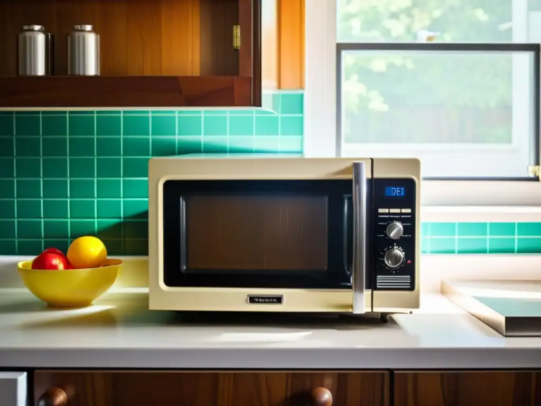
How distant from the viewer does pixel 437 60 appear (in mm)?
1983

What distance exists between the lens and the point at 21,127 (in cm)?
190

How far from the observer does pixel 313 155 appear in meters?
1.94

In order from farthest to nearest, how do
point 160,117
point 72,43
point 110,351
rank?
point 160,117 > point 72,43 > point 110,351

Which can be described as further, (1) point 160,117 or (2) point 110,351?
(1) point 160,117

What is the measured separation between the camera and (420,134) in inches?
78.5

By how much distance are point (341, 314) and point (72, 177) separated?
85 centimetres

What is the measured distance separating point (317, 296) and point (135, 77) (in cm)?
60

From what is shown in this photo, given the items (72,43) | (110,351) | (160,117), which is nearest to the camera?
(110,351)

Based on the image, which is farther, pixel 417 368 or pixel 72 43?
pixel 72 43

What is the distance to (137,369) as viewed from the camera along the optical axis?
1307mm

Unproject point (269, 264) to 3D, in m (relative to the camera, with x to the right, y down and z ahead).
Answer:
(0.00, 0.13, 1.45)

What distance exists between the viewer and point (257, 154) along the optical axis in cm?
180

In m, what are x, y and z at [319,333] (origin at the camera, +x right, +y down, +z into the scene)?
(0.10, 0.26, 1.39)

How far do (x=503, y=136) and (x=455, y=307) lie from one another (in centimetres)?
62

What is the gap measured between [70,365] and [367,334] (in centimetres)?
57

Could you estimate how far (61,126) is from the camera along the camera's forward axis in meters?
1.90

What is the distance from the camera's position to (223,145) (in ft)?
6.22

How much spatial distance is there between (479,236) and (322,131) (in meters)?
0.51

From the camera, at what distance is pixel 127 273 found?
6.06 feet

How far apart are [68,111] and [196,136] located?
13.8 inches

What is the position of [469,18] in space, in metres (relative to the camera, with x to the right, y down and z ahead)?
(0.56, -0.52, 1.98)

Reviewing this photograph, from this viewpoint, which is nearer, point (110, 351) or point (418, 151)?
point (110, 351)
